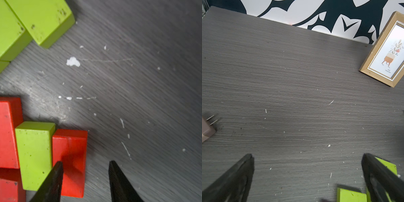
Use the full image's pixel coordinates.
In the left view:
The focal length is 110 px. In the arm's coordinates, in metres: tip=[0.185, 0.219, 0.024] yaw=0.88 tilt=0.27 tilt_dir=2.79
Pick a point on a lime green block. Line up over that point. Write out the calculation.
Lime green block: pixel (35, 153)
Going straight down, the gripper lands at: (90, 155)
Gap right in the image ~ -0.046 m
Gap up in the image ~ 0.009 m
Image right, in the arm's axes = (cos(yaw), sin(yaw)) = (cos(0.88), sin(0.88)) = (0.637, 0.771)
Image up, in the arm's axes = (-sin(yaw), cos(yaw)) = (-0.771, 0.637)
Move = gap right * image right + gap up * image up = -0.046 * (0.637, 0.771) + 0.009 * (-0.771, 0.637) = (-0.036, -0.030) m
Target = tip + move = (0.185, 0.219) + (-0.036, -0.030) = (0.149, 0.189) m
Length of the move = sqrt((-0.036)**2 + (-0.030)**2) = 0.047 m
Lined up to begin with (within 0.02 m)? 0.047 >= 0.02, so no
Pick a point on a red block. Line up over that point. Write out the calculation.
Red block: pixel (72, 148)
Going straight down, the gripper lands at: (90, 155)
Gap right in the image ~ -0.014 m
Gap up in the image ~ 0.014 m
Image right, in the arm's axes = (cos(yaw), sin(yaw)) = (cos(0.88), sin(0.88)) = (0.637, 0.771)
Image up, in the arm's axes = (-sin(yaw), cos(yaw)) = (-0.771, 0.637)
Move = gap right * image right + gap up * image up = -0.014 * (0.637, 0.771) + 0.014 * (-0.771, 0.637) = (-0.020, -0.002) m
Target = tip + move = (0.185, 0.219) + (-0.020, -0.002) = (0.165, 0.217) m
Length of the move = sqrt((-0.020)**2 + (-0.002)**2) = 0.02010 m
Lined up to begin with (within 0.02 m)? 0.02010 >= 0.02, so no
